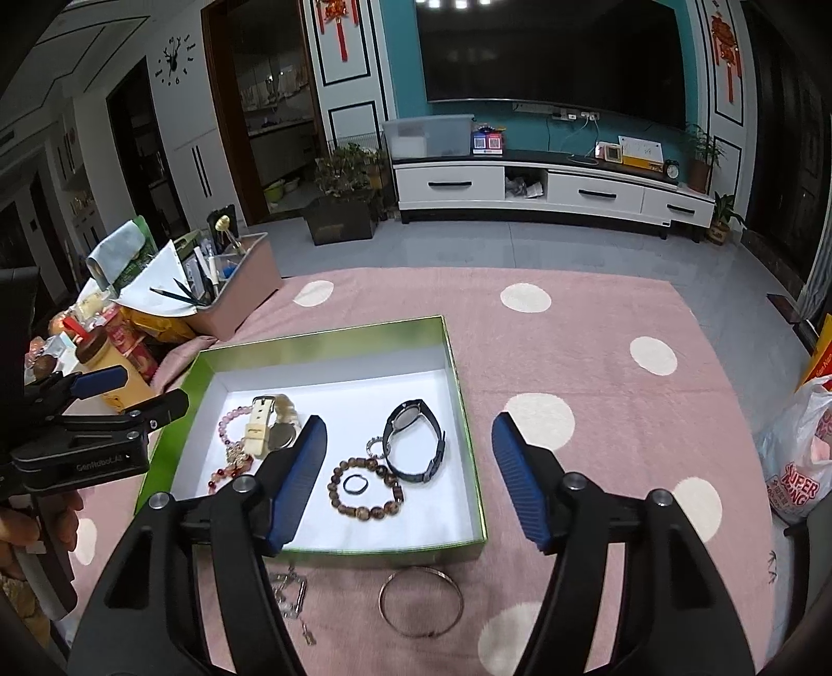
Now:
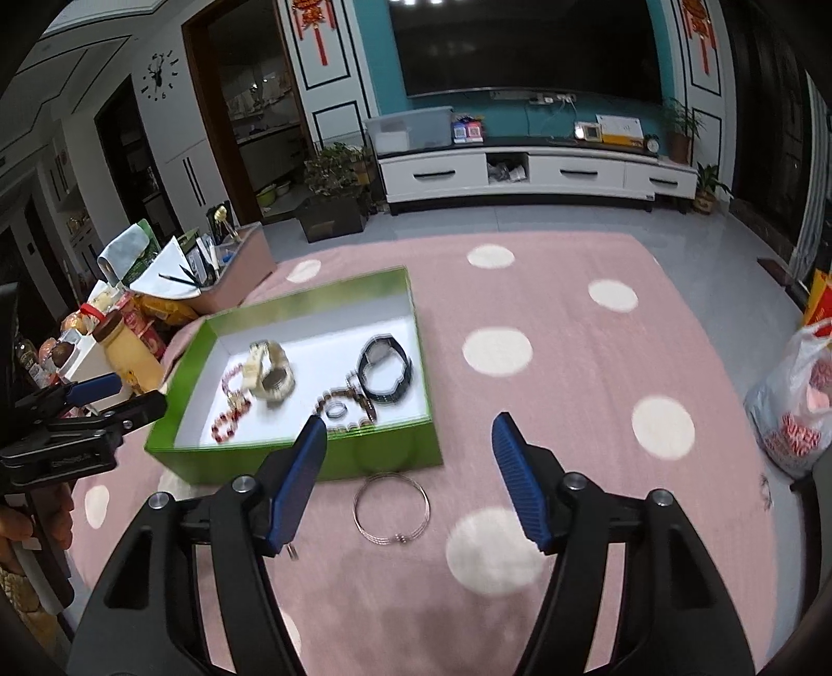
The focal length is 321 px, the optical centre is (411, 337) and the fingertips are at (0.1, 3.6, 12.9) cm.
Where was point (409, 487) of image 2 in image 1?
[441, 582]
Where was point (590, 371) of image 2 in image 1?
[633, 449]
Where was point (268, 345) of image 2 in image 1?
[274, 400]
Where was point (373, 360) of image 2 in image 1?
[399, 426]
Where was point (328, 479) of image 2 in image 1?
[351, 567]
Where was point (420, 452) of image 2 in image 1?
[456, 551]
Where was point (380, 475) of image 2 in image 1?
[409, 568]
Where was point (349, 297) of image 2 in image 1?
[372, 343]
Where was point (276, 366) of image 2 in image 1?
[283, 420]
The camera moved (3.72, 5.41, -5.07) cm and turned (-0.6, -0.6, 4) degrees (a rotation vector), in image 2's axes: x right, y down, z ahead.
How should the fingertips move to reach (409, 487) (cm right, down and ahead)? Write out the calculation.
In image 1: (441, 582)
Lens distortion: too large to triangulate
Estimated depth ≈ 23.7 cm
Right of the camera ≈ -0.2 cm
Down from the camera ≈ 12.0 cm
From the fingertips = (right, down, depth) - fingertips = (-0.2, 12.0, 23.7) - (0.1, 3.6, 12.9) = (-0.3, 8.4, 10.8) cm
Would the fingertips close on that exact spot? no
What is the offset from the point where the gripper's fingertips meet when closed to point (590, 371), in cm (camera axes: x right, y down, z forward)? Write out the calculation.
In image 1: (633, 449)
Lens distortion: too large to triangulate
Estimated depth ≈ 28.3 cm
Right of the camera ≈ 17.9 cm
Down from the camera ≈ 3.4 cm
From the fingertips = (right, down, depth) - fingertips = (17.9, 3.4, 28.3) - (0.1, 3.6, 12.9) = (17.8, -0.2, 15.4) cm
Would the fingertips close on that exact spot? no
